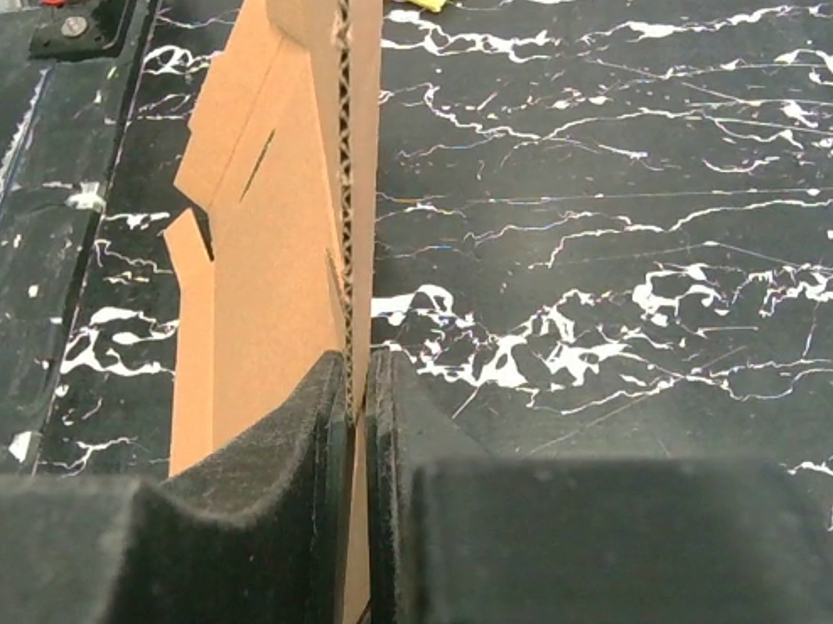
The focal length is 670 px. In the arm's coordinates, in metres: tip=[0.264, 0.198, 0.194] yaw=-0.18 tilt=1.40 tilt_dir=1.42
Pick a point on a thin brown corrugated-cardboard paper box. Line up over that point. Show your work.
Thin brown corrugated-cardboard paper box: pixel (282, 91)
Where the gripper would land: (419, 518)
Gap right in the image ~ -0.053 m
Gap up in the image ~ 0.176 m
Image right, in the arm's axes = (cos(yaw), sin(yaw)) = (cos(-0.18), sin(-0.18)) = (0.984, -0.179)
Image up, in the arm's axes = (-sin(yaw), cos(yaw)) = (0.179, 0.984)
Move = gap right * image right + gap up * image up = -0.053 * (0.984, -0.179) + 0.176 * (0.179, 0.984) = (-0.021, 0.183) m
Target = tip + move = (0.264, 0.198) + (-0.021, 0.183) = (0.243, 0.381) m
Length of the move = sqrt((-0.021)**2 + 0.183**2) = 0.184 m
Lined up before moving (within 0.02 m)? 0.184 >= 0.02, so no
